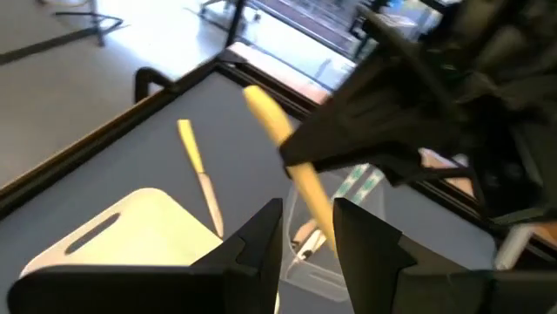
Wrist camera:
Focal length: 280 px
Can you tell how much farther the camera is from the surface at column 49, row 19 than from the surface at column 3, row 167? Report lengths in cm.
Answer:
Looks like 66.3 centimetres.
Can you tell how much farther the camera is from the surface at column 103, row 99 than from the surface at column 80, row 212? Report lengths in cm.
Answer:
Looks like 119.4 centimetres.
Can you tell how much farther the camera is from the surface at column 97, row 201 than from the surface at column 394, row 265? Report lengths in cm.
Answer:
Looks like 29.4 centimetres.
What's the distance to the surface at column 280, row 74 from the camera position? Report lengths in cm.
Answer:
Roughly 70.6 centimetres from the viewpoint.
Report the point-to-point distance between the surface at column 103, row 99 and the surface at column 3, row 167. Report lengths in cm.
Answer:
That's roughly 56.7 centimetres.
